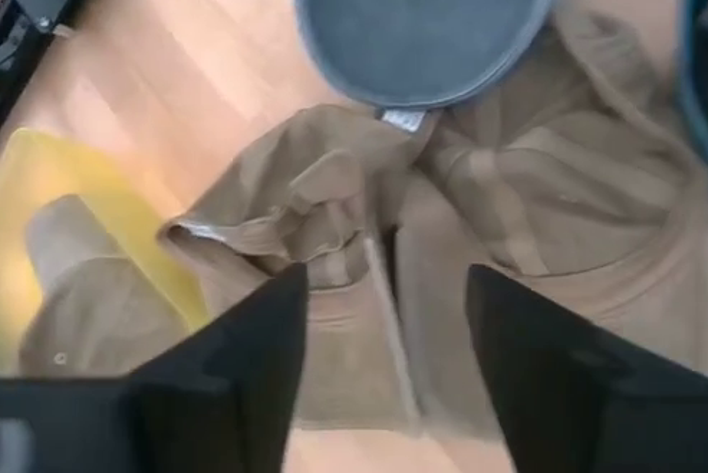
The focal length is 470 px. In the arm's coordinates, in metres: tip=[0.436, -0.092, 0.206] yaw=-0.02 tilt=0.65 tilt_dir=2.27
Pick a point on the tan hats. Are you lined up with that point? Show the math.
Tan hats: pixel (491, 245)
Spot straight below the gripper: (508, 275)
Gap right in the picture ~ -0.009 m
Gap up in the picture ~ 0.020 m
Picture right, in the arm's axes = (cos(yaw), sin(yaw)) = (cos(-0.02), sin(-0.02)) = (1.000, -0.020)
Picture up, in the arm's axes = (-sin(yaw), cos(yaw)) = (0.020, 1.000)
Move = gap right * picture right + gap up * picture up = -0.009 * (1.000, -0.020) + 0.020 * (0.020, 1.000) = (-0.009, 0.020) m
Target = tip + move = (0.436, -0.092) + (-0.009, 0.020) = (0.427, -0.072) m
Distance to move = sqrt((-0.009)**2 + 0.020**2) = 0.022 m
Lined up (within 0.02 m)? 0.022 >= 0.02, so no
